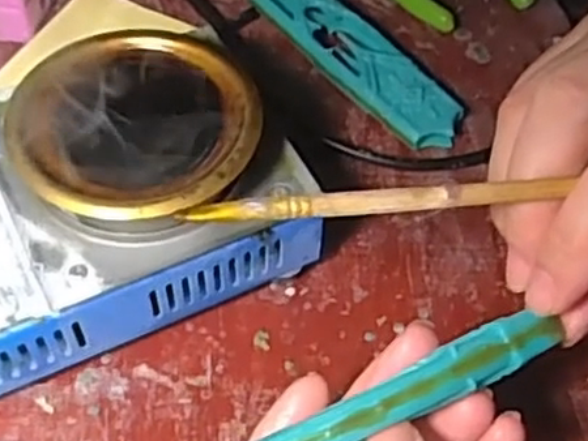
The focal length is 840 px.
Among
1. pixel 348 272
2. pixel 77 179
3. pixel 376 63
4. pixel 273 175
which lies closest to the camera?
pixel 77 179

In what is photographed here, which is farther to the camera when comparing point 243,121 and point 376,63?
point 376,63

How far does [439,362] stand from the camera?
8.40 inches

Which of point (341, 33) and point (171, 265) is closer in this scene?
point (171, 265)

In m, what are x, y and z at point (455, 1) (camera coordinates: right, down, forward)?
(0.078, -0.105, 0.408)

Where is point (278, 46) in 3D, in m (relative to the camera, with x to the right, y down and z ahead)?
(-0.006, -0.078, 0.382)

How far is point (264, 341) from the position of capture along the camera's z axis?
0.970 feet

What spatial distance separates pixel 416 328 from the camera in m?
0.233

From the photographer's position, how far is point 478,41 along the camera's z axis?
1.283 feet

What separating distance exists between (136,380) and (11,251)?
6.0cm

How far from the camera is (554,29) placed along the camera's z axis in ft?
1.298

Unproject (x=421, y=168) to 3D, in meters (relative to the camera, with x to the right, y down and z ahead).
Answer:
(0.052, -0.021, 0.342)

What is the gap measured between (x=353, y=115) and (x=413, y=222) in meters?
0.061

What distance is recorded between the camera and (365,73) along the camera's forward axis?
14.07 inches

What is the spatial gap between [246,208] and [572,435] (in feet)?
0.510

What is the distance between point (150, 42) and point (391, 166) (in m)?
0.108

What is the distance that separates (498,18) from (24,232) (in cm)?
24.5

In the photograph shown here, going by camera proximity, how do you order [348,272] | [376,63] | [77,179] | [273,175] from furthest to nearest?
1. [376,63]
2. [348,272]
3. [273,175]
4. [77,179]

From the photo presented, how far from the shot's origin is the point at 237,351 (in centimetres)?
29.4

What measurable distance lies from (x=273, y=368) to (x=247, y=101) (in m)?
0.092

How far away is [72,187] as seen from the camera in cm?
25.6

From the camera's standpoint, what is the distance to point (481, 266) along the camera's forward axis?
317mm

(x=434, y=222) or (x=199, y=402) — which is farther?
(x=434, y=222)
